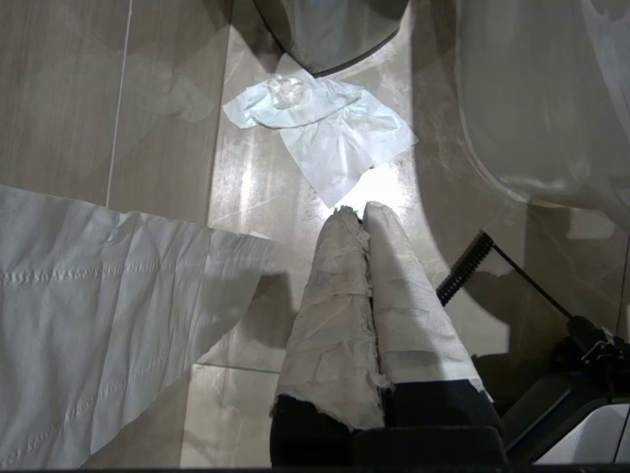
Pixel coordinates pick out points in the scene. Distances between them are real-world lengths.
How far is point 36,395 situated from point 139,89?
0.302 m

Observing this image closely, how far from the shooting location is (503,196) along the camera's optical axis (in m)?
0.602

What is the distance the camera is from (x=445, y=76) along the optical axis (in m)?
0.599

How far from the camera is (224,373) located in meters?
0.604

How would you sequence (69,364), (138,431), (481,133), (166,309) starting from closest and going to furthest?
(69,364) → (166,309) → (138,431) → (481,133)

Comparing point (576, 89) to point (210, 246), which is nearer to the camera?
point (210, 246)

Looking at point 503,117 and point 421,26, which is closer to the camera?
point 503,117

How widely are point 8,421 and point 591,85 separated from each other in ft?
1.162

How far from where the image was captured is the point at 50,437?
13.6cm

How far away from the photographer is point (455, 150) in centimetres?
60.2

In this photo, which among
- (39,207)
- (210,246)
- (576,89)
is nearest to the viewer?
(39,207)

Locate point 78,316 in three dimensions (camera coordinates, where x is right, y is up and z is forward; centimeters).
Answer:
(-7.8, -2.6, 14.1)

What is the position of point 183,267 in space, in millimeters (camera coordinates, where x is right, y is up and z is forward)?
(-73, -17, 237)

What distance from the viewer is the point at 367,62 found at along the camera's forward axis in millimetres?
601

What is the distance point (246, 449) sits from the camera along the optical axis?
0.607 metres

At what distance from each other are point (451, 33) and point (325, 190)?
0.280m

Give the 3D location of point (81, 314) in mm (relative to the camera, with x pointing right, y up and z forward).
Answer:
(-78, -26, 143)

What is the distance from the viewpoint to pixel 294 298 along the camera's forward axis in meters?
0.614

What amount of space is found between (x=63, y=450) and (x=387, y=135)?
1.765 ft

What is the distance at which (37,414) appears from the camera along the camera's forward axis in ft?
0.419

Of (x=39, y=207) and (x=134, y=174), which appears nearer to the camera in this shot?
(x=39, y=207)

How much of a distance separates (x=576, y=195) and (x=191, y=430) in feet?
1.901

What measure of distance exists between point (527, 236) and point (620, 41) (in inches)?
15.91
